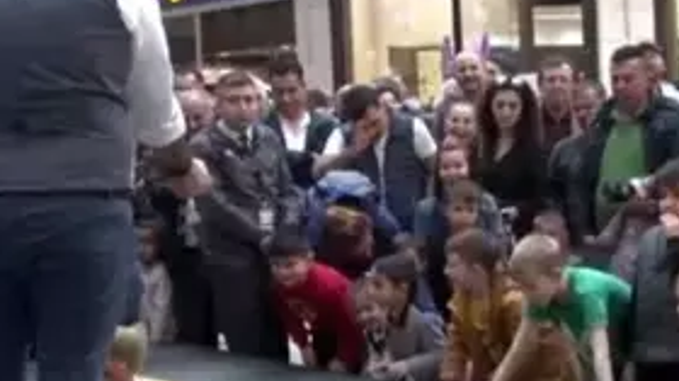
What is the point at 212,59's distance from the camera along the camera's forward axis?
55.7 feet

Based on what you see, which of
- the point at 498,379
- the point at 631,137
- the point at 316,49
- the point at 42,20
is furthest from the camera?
the point at 316,49

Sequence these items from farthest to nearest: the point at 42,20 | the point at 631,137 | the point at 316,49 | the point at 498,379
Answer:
the point at 316,49 → the point at 631,137 → the point at 498,379 → the point at 42,20

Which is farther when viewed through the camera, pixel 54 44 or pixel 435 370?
pixel 435 370

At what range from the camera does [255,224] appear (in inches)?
258

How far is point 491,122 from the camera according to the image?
6741 millimetres

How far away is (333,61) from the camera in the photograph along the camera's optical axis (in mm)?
15291

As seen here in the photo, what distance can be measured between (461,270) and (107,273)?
2.32m

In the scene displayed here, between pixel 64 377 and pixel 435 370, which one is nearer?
pixel 64 377

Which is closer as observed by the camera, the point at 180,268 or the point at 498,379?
the point at 498,379

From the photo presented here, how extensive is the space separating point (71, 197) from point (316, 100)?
18.9ft

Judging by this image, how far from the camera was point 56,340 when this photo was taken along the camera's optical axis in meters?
3.36

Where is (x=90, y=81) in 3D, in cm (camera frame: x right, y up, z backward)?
(-53, 23, -330)

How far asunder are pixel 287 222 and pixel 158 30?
3.20 metres

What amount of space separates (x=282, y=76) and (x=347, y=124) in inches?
16.7

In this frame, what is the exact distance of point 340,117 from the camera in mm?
7517

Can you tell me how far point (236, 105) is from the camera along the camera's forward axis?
6.59 metres

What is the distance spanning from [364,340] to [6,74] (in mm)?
3314

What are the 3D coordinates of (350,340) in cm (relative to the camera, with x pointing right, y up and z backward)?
(5, -63, -644)

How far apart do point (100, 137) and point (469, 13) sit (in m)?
11.3

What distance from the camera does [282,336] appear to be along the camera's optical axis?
6998 mm

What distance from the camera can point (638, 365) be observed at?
526 cm

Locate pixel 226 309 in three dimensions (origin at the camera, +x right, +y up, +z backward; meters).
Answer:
(-0.52, -0.55, -7.05)
